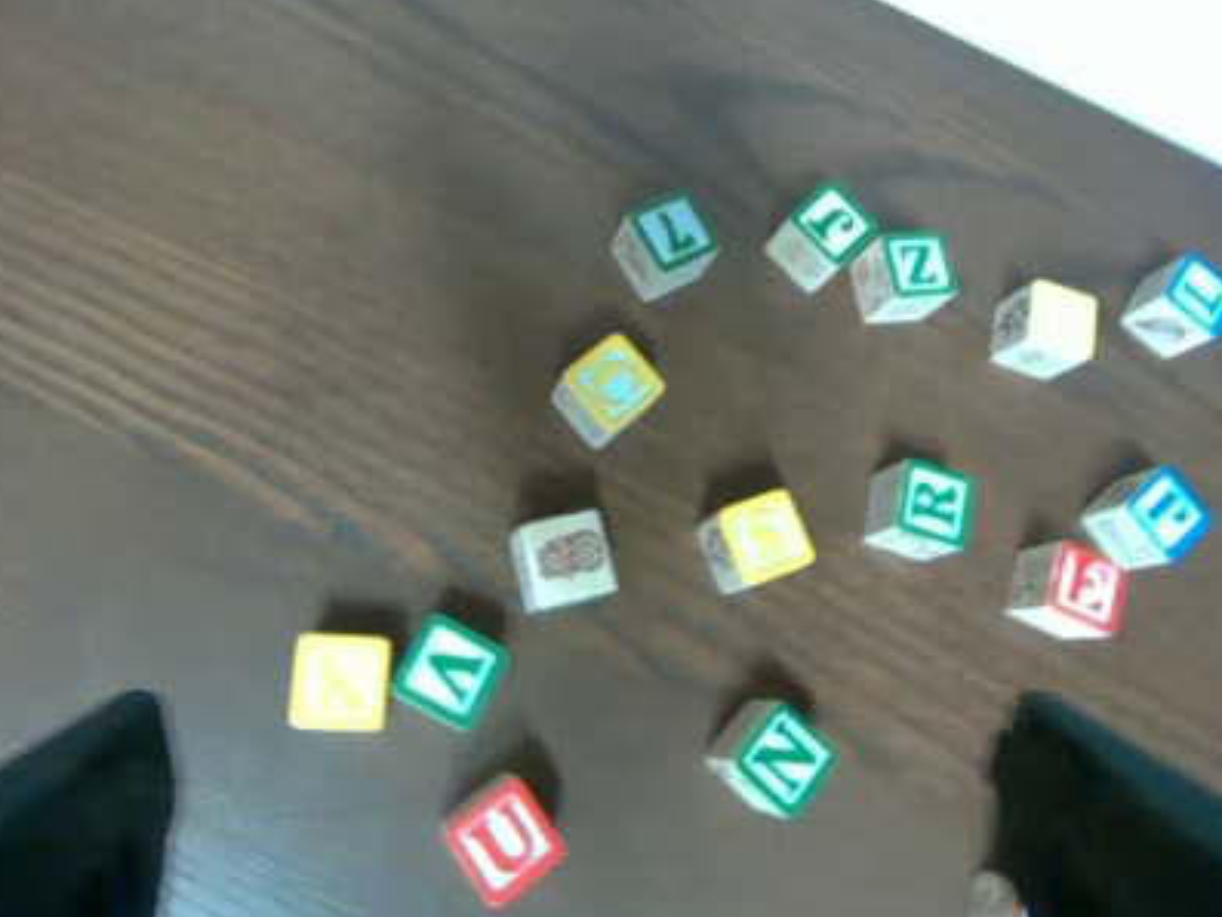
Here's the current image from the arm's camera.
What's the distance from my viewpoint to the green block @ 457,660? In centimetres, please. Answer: 34.2 cm
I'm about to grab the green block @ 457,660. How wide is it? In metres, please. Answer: 0.030 m
